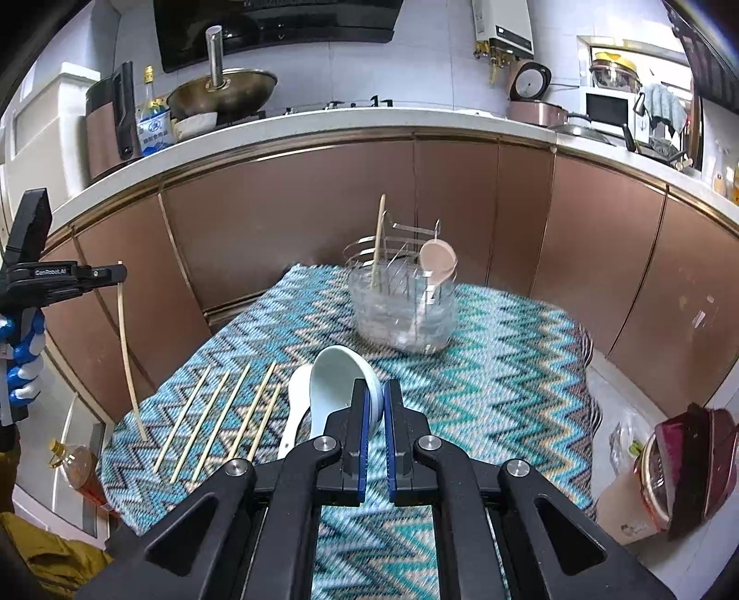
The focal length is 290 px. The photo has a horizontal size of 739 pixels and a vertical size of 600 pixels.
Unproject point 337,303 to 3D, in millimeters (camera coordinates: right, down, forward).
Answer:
(-68, -19, 500)

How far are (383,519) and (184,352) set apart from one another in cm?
64.1

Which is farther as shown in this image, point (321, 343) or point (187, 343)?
point (187, 343)

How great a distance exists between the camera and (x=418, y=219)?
0.697 m

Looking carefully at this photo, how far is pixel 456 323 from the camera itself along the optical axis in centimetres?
43.4

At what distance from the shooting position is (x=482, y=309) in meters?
0.457

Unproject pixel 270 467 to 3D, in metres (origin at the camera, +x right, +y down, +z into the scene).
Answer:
(-0.028, 0.040, 0.062)

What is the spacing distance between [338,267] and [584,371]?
508mm

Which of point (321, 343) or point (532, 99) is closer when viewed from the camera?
point (321, 343)

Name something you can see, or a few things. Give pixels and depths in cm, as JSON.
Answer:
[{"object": "holder", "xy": [402, 305], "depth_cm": 34.6}, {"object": "white spoon", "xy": [342, 383], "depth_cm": 15.1}, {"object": "table", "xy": [508, 369], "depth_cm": 35.0}]

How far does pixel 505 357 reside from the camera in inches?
14.45

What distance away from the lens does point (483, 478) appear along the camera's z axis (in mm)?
60

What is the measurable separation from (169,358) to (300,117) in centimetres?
65.1

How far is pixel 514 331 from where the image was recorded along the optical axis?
409 mm

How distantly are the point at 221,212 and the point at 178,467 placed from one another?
46.9 cm

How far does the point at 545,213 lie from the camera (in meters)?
0.891

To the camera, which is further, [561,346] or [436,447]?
[561,346]

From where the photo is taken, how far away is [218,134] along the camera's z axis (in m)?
0.395
